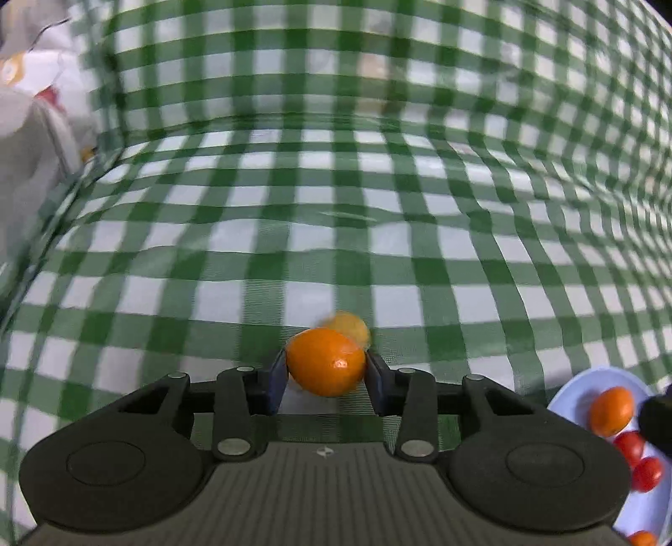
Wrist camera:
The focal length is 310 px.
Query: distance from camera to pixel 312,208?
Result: 268 millimetres.
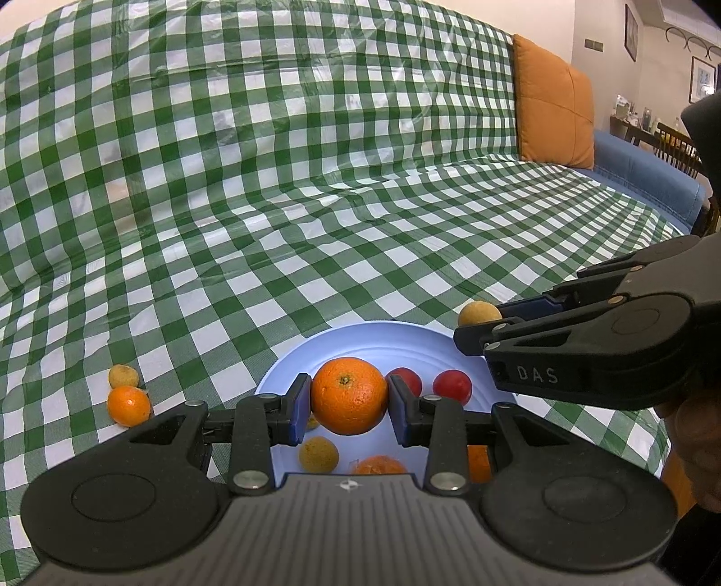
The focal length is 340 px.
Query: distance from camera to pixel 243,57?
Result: 415 millimetres.
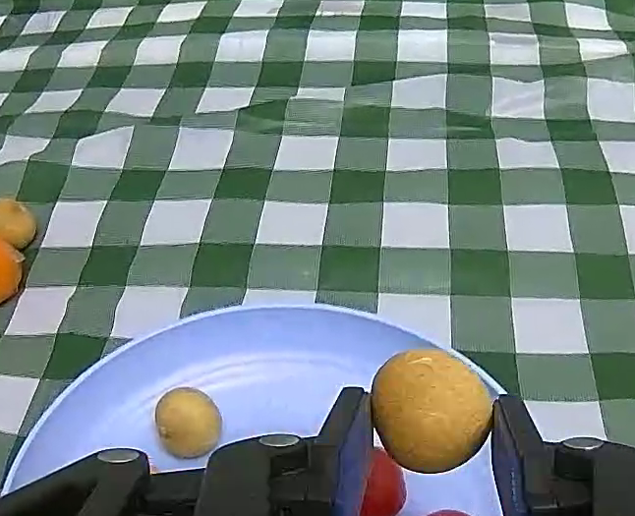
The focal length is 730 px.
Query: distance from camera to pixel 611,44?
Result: 471 millimetres.
